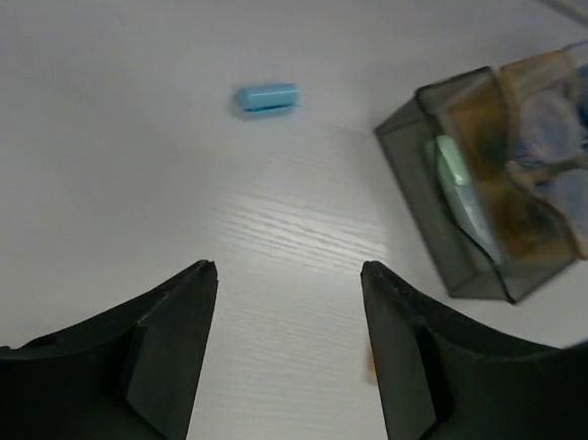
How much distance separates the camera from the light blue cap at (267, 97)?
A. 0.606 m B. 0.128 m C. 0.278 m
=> C
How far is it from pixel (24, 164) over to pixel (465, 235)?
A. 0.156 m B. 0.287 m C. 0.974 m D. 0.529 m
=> B
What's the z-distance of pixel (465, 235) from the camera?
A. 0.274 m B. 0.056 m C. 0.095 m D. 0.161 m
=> A
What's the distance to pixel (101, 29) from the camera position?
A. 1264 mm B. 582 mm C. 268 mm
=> C
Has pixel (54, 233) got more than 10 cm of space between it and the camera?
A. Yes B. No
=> A
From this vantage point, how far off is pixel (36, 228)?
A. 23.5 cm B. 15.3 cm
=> A
